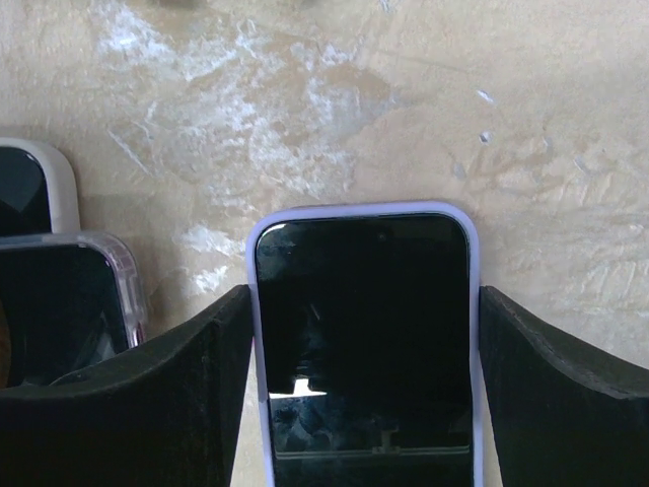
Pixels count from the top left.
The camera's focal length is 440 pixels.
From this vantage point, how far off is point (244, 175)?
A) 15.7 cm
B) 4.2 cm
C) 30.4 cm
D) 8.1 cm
A
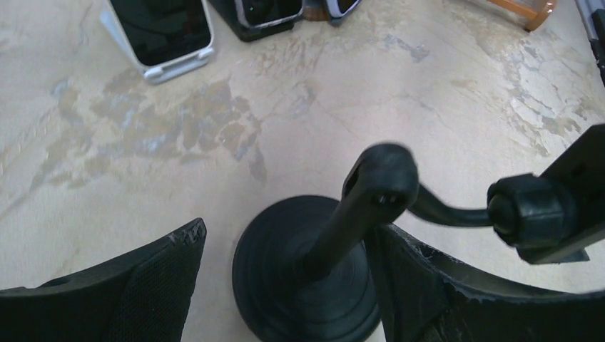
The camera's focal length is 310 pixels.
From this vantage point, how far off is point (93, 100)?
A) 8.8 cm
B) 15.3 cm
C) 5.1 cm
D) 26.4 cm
D
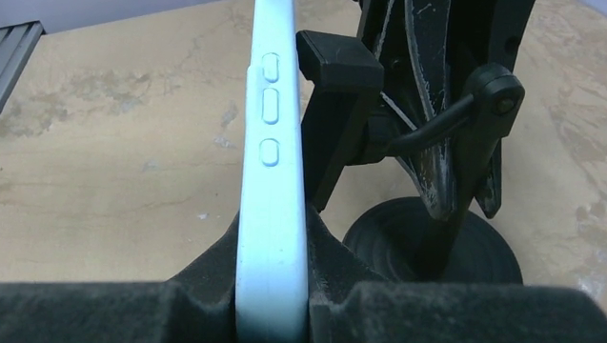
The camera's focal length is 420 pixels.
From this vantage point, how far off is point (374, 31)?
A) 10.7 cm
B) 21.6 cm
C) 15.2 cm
B
